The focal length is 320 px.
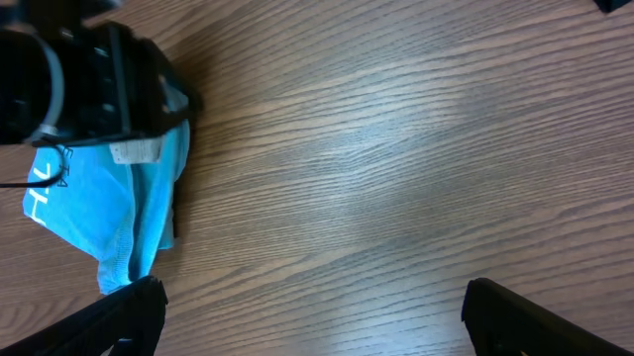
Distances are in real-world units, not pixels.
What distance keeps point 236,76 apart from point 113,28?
157 mm

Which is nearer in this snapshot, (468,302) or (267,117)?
(468,302)

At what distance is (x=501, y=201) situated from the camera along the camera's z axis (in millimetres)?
283

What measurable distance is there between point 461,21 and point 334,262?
9.99 inches

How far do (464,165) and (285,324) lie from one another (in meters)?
0.23

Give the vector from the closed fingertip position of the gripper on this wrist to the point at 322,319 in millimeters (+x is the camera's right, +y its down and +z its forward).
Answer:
(8, 109, 227)

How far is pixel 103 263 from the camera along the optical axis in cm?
30.9

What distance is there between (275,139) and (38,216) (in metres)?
0.26

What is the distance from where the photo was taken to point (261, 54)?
33.0 cm

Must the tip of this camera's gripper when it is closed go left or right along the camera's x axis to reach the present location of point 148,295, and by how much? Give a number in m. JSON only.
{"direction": "left", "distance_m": 0.045}

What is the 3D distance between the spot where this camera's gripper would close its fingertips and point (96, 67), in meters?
0.19

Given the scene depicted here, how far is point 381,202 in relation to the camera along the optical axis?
1.005ft

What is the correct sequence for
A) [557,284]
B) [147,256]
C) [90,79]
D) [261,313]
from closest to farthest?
[90,79] < [557,284] < [147,256] < [261,313]

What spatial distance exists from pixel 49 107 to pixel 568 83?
374mm

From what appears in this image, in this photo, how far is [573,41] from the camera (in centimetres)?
26.8

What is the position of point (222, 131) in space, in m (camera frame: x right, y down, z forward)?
(-0.097, -0.049, 0.341)

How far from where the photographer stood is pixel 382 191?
12.04 inches

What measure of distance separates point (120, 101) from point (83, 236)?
0.20m

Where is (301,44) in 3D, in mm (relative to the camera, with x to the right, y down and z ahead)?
(-13, -133, 320)

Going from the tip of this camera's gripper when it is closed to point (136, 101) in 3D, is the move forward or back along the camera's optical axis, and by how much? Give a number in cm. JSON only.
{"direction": "forward", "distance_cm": 10.6}

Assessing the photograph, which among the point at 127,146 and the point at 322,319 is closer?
the point at 127,146

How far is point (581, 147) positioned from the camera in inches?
10.58

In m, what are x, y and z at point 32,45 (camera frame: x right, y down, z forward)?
(-0.146, -0.068, 0.165)

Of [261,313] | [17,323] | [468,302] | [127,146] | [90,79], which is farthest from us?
[17,323]

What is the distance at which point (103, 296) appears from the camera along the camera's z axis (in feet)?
1.25

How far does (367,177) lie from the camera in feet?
1.01
